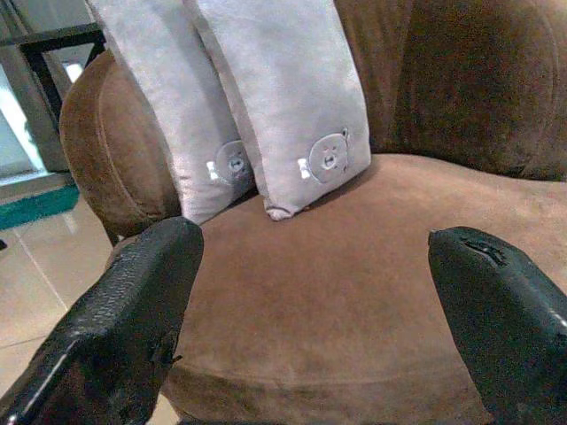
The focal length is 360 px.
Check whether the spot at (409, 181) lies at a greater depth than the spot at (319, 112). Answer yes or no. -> yes
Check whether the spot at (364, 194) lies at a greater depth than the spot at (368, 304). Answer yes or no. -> yes
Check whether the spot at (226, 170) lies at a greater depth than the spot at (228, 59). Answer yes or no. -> yes
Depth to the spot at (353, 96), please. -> roughly 551mm
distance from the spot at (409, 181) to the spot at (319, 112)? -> roughly 200mm
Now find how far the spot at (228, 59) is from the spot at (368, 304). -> roughly 360mm
